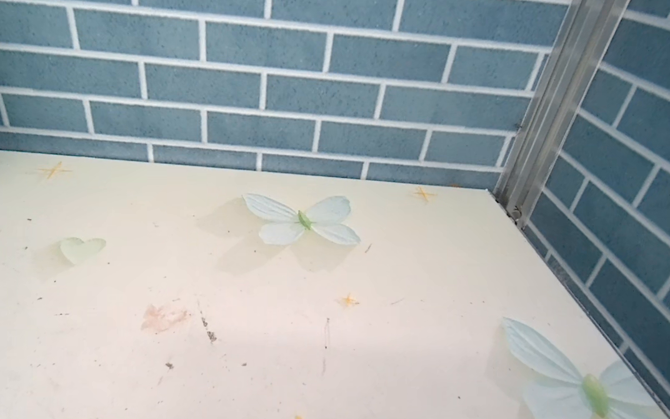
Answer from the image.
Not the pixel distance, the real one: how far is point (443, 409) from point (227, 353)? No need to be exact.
13 centimetres
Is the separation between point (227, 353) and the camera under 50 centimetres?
yes
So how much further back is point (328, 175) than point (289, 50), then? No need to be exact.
7 centimetres
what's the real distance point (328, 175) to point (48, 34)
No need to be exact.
31 centimetres
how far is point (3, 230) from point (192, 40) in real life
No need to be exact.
23 centimetres
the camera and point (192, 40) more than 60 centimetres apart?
no
